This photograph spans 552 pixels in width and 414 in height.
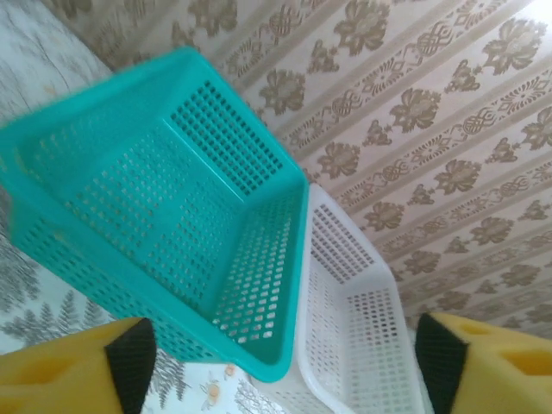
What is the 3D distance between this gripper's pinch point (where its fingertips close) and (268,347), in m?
0.216

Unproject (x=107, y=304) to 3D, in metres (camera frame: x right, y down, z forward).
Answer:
(-0.143, 0.081, 0.278)

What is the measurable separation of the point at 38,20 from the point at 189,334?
42.3 cm

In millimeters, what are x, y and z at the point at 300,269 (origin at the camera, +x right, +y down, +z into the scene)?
(24, 69, 372)

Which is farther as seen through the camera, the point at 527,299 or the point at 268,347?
the point at 527,299

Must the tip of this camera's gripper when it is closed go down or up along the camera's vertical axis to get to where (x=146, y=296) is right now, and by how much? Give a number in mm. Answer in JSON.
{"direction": "down", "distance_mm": 21}

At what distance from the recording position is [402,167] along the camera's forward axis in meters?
0.544

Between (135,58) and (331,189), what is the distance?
363 millimetres

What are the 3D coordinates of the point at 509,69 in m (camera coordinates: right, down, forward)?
(0.308, -0.185, 0.444)

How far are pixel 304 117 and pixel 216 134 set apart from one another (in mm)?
135

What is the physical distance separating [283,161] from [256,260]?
0.580ft

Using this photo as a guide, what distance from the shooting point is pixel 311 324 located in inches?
20.60

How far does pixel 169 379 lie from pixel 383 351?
0.351 meters

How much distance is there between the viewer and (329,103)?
1.622 feet

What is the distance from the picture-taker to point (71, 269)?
0.828ft

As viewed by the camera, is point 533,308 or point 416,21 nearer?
point 416,21

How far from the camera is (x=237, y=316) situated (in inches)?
13.72

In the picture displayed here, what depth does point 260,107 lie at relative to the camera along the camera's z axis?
1.665 feet

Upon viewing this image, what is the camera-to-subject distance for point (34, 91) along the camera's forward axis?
34.6 cm

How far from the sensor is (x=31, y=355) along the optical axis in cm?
7.1

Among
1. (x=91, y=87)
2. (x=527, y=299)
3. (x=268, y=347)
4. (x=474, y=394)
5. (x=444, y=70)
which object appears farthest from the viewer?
(x=527, y=299)

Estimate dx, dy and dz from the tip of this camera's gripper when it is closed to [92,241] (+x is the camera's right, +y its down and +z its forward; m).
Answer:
(-0.111, -0.015, 0.103)

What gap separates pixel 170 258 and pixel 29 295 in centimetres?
14.0

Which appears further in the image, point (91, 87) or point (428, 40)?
point (428, 40)

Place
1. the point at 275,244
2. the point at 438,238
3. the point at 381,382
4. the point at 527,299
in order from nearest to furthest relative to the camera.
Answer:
1. the point at 275,244
2. the point at 381,382
3. the point at 438,238
4. the point at 527,299

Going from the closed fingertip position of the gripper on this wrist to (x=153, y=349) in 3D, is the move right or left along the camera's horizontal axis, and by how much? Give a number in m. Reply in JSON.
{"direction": "left", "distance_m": 0.038}

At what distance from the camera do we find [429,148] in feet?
1.707
